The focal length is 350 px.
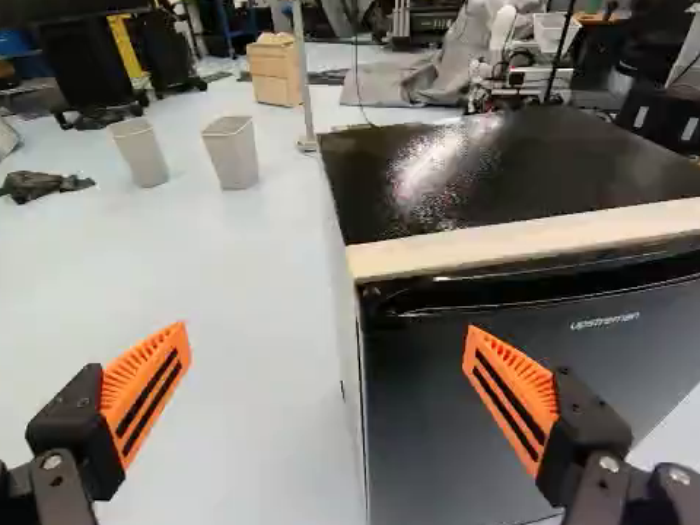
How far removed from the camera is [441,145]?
53.9 cm

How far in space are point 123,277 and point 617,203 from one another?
1.777m

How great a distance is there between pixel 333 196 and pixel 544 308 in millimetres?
260

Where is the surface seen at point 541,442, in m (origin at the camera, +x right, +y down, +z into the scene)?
(0.067, 0.063, 0.126)

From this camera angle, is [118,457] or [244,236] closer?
[118,457]

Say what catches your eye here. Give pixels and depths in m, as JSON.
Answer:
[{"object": "pale strip", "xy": [565, 236], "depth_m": 0.346}, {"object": "floor", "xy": [238, 474], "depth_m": 0.905}, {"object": "door", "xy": [433, 423], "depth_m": 0.445}]

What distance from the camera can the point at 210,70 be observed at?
205.13 inches

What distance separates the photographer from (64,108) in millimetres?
3789

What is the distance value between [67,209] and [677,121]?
3.117 m

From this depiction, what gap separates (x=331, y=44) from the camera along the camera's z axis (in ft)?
20.825

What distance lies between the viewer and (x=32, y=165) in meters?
2.761

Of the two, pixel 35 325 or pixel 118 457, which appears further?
pixel 35 325

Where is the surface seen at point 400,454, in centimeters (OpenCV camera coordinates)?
(6.9, 26.6, 49.2)

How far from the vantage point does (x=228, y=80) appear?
15.343 ft

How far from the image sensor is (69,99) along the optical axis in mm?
3393

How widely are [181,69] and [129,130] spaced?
260.9 cm

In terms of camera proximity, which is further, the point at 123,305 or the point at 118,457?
the point at 123,305

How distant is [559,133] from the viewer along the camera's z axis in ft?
1.808
